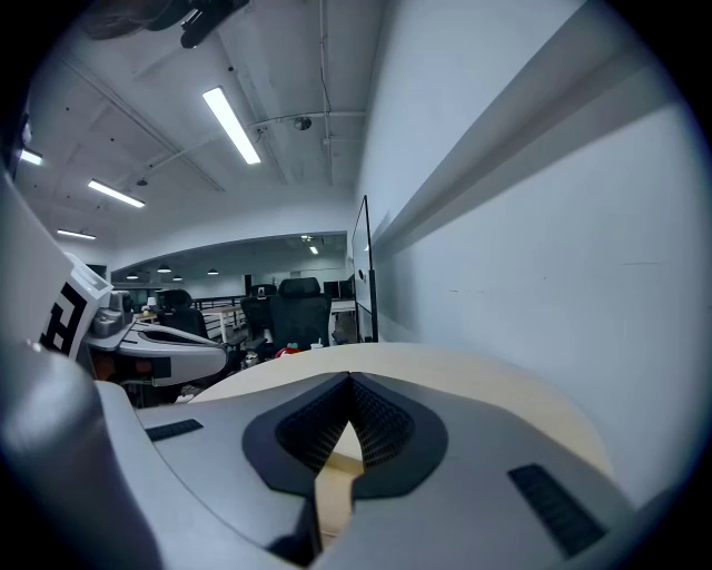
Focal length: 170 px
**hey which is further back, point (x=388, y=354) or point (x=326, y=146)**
point (x=326, y=146)

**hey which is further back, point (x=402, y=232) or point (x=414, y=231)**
point (x=402, y=232)

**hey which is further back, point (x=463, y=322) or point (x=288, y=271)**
point (x=288, y=271)

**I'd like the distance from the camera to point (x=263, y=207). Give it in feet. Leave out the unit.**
9.2

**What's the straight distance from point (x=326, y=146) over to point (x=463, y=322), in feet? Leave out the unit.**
9.0

